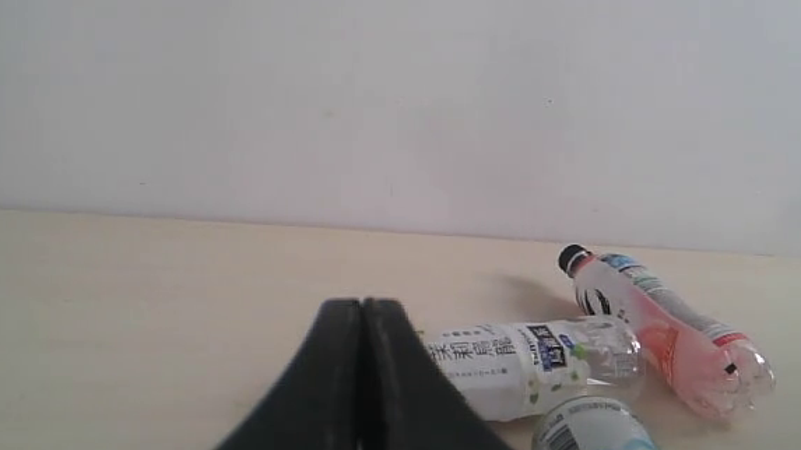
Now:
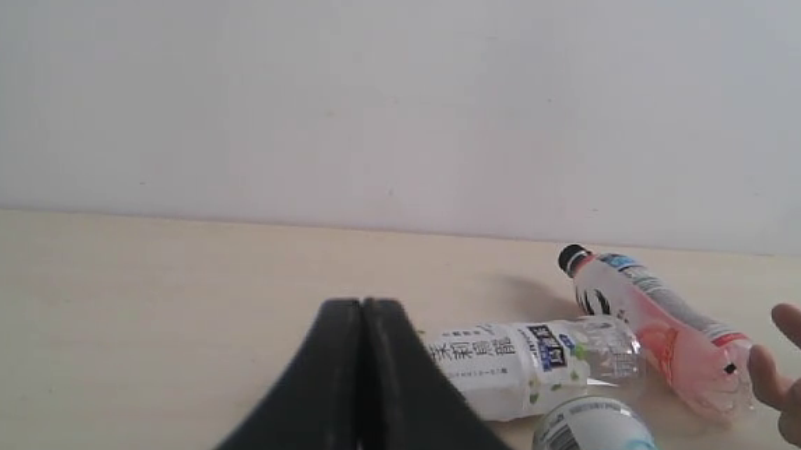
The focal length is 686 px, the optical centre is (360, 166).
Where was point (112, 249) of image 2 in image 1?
[113, 249]
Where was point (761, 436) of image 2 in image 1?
[761, 437]
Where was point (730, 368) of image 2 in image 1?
[730, 368]
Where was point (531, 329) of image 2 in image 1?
[532, 329]
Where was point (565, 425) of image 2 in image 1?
[564, 425]
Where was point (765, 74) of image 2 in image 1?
[766, 74]
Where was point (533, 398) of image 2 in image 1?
[533, 398]
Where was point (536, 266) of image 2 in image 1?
[536, 266]
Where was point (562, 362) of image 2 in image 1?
[562, 362]
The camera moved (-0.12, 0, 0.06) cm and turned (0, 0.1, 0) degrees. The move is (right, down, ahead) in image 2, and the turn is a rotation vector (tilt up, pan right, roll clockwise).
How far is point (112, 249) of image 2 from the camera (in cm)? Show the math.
In image 1: (113, 249)
Lens distortion: small
Without the rotation = (113, 249) rotated by (0, -0.1, 0) degrees = (112, 249)
Shift in x = 112 - 112 = 0 px, too small to triangulate
Estimated depth ≈ 61.1 cm
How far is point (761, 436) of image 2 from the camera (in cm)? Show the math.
In image 1: (761, 437)
Lens distortion: small
Without the rotation = (761, 437) rotated by (0, -0.1, 0) degrees = (759, 437)
Shift in x = 759 - 761 = -2 px, too small to triangulate
Estimated depth ≈ 51.5 cm
